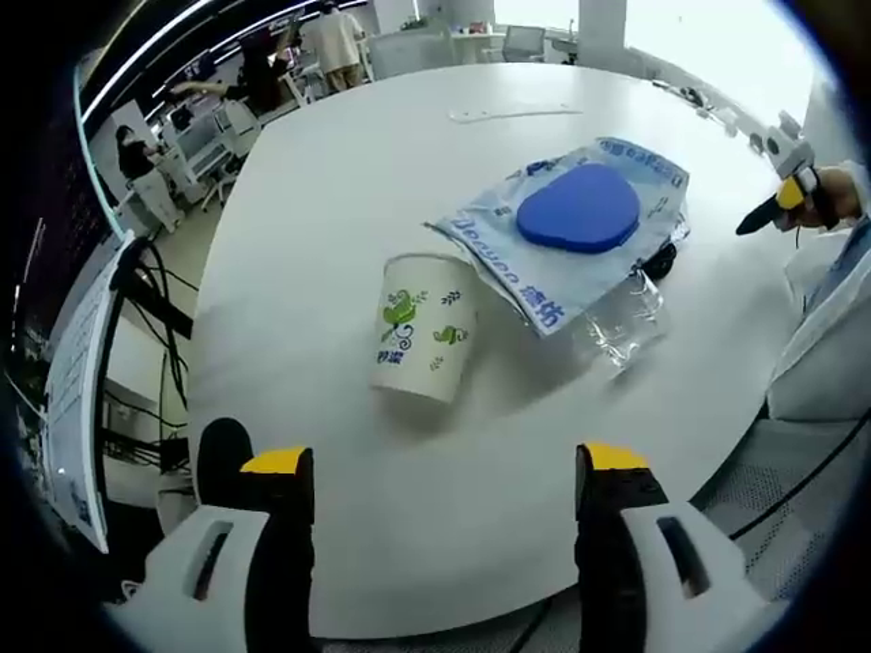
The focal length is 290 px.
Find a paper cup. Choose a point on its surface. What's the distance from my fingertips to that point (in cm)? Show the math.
Where the fingertips would meet: pixel (439, 434), depth: about 12.4 cm
Paper cup: pixel (428, 306), depth: about 15.6 cm
Ahead = object depth - fingertip depth = 15.6 - 12.4 = 3.2 cm
Right of the fingertips: about -0.7 cm
Down from the fingertips: about -6.0 cm
Total distance = sqrt(ahead^2 + right^2 + down^2) = sqrt(3.2^2 + (-0.7)^2 + (-6.0)^2) = 6.8 cm
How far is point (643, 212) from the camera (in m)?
0.166
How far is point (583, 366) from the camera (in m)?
0.193
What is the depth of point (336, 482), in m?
0.170
